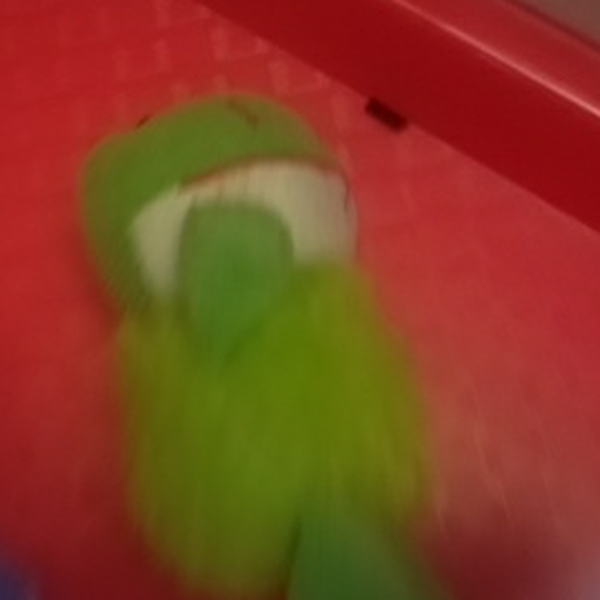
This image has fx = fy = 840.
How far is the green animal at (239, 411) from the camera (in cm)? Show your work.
True span ≈ 3.3 cm
Edges: (128, 432), (414, 379)
Span in pixels = √((414 − 128)² + (432 − 379)²) = 291 px
Depth = focal length × true span / span in pixels = 840 × 3.3 / 291 = 9.5 cm
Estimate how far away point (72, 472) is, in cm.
12.1
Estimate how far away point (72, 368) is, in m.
0.125
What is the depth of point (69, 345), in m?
0.126
